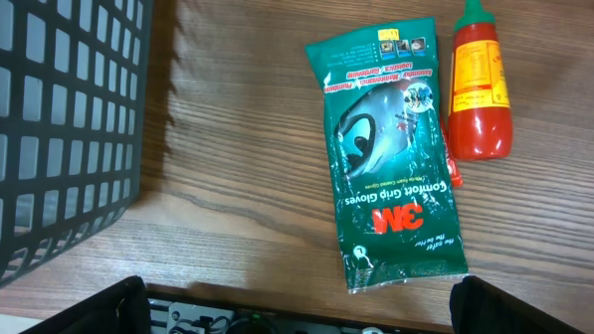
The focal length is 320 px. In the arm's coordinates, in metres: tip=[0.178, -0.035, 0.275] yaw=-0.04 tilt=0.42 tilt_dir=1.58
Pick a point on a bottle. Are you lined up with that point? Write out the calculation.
Bottle: pixel (480, 118)
Spot straight below the gripper: (309, 198)
Offset right in the image: about 0.172 m
Offset up in the image: about 0.088 m
Image right, in the arm's axes = (cos(yaw), sin(yaw)) = (cos(-0.04), sin(-0.04)) = (0.999, -0.040)
Image up, in the arm's axes = (-sin(yaw), cos(yaw)) = (0.040, 0.999)
Move = offset right * image right + offset up * image up = 0.172 * (0.999, -0.040) + 0.088 * (0.040, 0.999) = (0.175, 0.081) m
New position = tip + move = (0.178, -0.035) + (0.175, 0.081) = (0.353, 0.046) m
Length of the move = sqrt(0.175^2 + 0.081^2) = 0.193 m
Lined up (within 0.02 m)? 0.193 >= 0.02, so no
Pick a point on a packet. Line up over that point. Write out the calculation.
Packet: pixel (374, 65)
Spot straight below the gripper: (309, 198)
Offset right in the image: about 0.067 m
Offset up in the image: about 0.146 m
Image right, in the arm's axes = (cos(yaw), sin(yaw)) = (cos(-0.04), sin(-0.04)) = (0.999, -0.040)
Image up, in the arm's axes = (-sin(yaw), cos(yaw)) = (0.040, 0.999)
Move = offset right * image right + offset up * image up = 0.067 * (0.999, -0.040) + 0.146 * (0.040, 0.999) = (0.073, 0.143) m
New position = tip + move = (0.178, -0.035) + (0.073, 0.143) = (0.251, 0.108) m
Length of the move = sqrt(0.073^2 + 0.143^2) = 0.161 m
Already lined up (within 0.02 m)? 0.161 >= 0.02, so no
